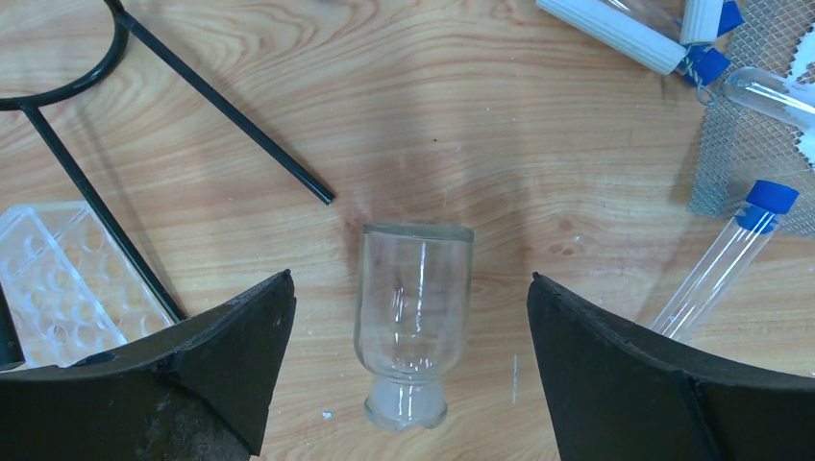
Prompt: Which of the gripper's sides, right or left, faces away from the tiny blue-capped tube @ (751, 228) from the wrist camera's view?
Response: left

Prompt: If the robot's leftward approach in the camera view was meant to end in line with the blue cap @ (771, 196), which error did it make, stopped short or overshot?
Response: overshot

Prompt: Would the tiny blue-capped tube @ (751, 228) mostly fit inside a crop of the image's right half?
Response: yes

